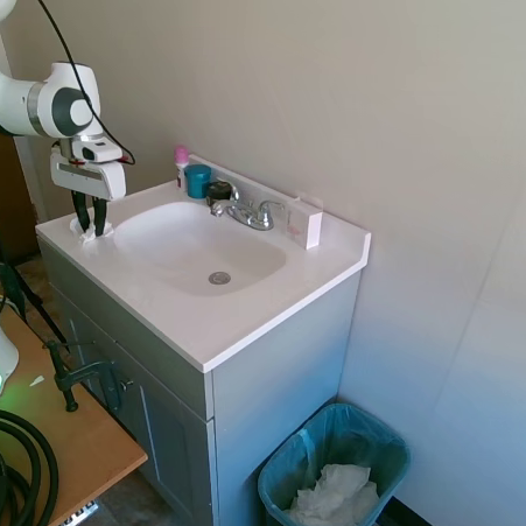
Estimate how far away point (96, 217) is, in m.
0.993
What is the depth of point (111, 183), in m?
0.918
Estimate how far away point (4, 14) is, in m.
0.654
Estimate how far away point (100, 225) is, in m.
1.006
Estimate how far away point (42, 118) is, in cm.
79.7
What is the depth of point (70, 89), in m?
0.814
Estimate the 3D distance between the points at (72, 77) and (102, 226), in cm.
30.7
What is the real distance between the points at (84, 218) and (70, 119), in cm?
27.1
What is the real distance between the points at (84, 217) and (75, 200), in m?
0.043
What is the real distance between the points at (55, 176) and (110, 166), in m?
0.179
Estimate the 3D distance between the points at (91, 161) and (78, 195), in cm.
11.9
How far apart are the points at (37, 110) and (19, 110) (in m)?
0.036
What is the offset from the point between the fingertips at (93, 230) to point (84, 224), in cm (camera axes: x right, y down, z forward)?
-2.2, -1.3, 0.2
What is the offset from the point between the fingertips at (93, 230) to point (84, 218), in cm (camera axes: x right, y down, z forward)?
-2.0, -2.6, -0.2
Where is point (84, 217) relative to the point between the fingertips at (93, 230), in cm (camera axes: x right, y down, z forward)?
-2.0, -2.9, -0.3
